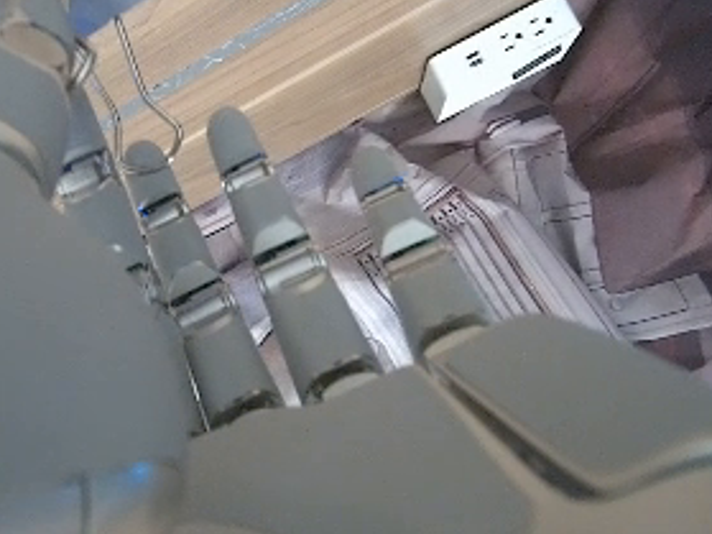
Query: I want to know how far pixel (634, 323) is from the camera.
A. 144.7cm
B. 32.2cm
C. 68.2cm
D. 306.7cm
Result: C
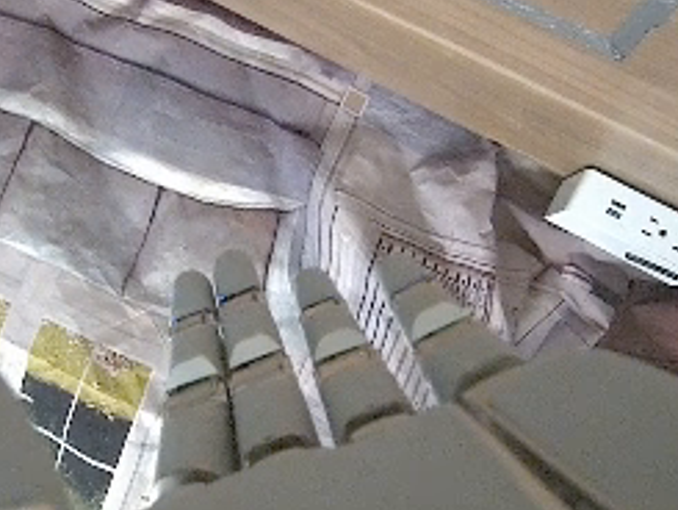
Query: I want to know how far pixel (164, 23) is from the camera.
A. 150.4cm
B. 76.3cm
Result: B
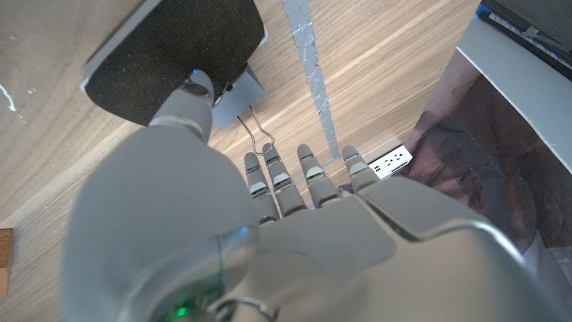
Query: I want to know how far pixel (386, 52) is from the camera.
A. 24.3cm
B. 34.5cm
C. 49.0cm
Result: A
